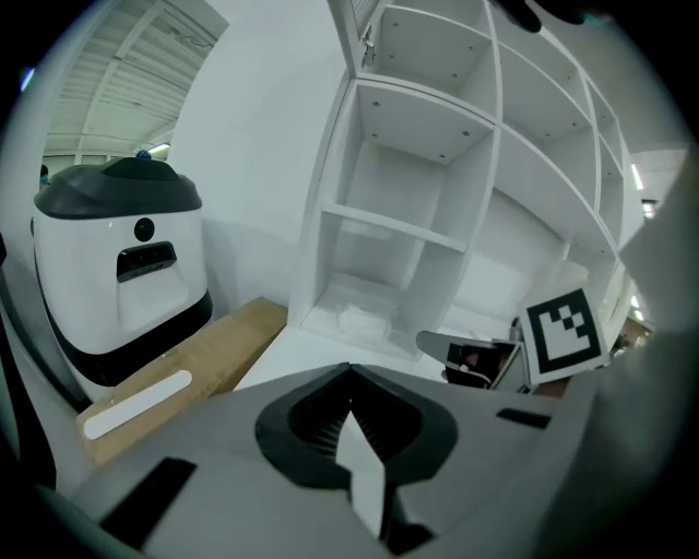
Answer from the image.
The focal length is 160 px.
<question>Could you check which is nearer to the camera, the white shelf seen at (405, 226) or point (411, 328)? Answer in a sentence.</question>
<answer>It's the white shelf seen at (405, 226).</answer>
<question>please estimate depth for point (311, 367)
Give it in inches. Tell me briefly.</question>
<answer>Close to 10.2 inches.</answer>
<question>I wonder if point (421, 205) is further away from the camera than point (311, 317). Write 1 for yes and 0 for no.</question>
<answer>1</answer>
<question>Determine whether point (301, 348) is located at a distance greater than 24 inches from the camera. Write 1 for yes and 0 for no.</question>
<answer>0</answer>
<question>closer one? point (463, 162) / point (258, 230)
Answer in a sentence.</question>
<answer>That would be point (463, 162).</answer>
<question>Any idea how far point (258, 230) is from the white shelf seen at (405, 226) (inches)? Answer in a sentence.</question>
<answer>The distance is about 22.0 inches.</answer>
